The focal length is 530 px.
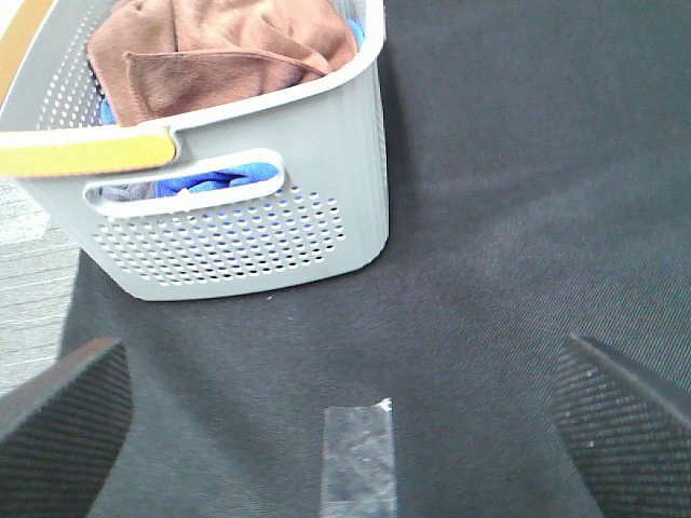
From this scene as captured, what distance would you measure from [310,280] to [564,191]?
22.4cm

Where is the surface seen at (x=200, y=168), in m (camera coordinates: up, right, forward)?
(0.038, -0.082, 0.305)

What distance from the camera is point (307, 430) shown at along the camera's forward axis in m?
0.364

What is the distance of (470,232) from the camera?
439mm

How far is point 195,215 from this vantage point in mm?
344

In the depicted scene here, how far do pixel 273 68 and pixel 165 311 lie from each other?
223mm

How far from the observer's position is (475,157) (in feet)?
1.608

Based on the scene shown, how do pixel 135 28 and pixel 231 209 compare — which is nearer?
pixel 231 209

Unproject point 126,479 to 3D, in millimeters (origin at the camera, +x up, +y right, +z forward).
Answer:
(-165, -146, 364)

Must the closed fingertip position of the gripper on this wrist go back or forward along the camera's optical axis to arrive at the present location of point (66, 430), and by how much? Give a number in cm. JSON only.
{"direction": "back", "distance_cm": 2.6}

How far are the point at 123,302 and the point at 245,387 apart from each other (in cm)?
14.2

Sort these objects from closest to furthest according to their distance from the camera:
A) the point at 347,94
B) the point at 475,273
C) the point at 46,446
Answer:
1. the point at 46,446
2. the point at 347,94
3. the point at 475,273

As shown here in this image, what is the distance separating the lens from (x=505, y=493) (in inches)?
12.60

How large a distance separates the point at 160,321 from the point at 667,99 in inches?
19.30

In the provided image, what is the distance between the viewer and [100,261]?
39.1cm

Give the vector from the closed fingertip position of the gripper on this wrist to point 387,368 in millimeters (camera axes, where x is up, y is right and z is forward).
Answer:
(-63, 31, 259)

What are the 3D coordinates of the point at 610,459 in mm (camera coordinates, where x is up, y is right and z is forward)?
(-42, 50, 101)

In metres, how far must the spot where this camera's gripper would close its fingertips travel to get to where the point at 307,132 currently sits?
0.201

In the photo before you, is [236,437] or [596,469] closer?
[596,469]

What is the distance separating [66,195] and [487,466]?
30.5 cm

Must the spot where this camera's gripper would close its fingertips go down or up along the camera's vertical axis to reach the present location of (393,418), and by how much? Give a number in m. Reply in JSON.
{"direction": "down", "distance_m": 0.091}

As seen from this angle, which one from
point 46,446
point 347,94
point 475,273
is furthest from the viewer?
point 475,273

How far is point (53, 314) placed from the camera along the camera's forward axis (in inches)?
54.94

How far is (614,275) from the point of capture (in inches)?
15.47

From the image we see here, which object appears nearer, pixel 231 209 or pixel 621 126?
pixel 231 209

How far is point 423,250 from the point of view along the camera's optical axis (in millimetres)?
436

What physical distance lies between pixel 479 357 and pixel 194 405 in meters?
0.207
